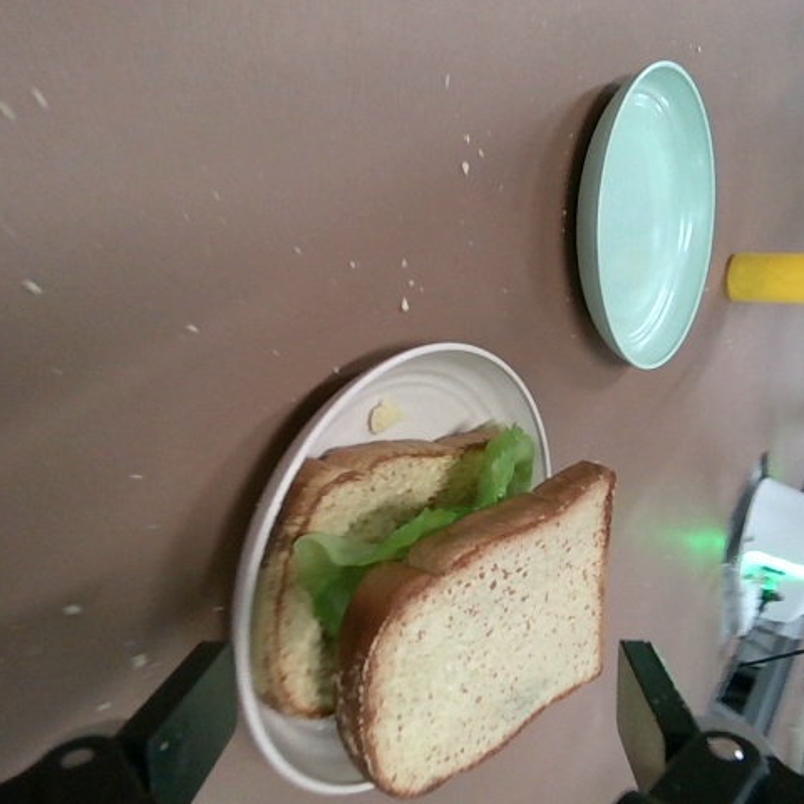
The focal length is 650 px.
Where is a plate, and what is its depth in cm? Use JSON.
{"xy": [644, 225], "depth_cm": 47.4}
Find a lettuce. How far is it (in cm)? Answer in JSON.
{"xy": [335, 561], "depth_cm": 24.2}
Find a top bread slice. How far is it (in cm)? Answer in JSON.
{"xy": [469, 635], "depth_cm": 23.6}
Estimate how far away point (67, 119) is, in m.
0.18
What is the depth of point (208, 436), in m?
0.23
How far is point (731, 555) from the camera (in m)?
0.87
